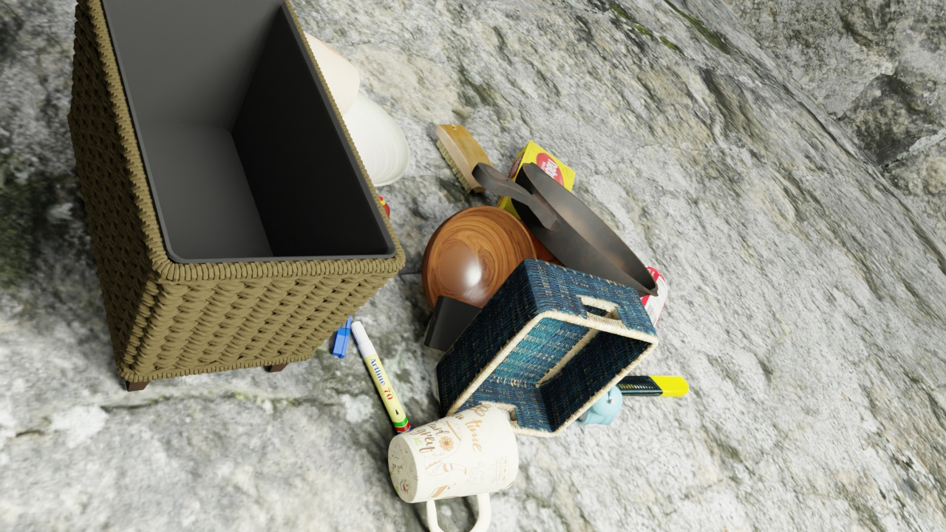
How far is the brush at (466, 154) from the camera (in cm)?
96.4
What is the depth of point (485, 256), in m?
0.75
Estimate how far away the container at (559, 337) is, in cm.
67.8
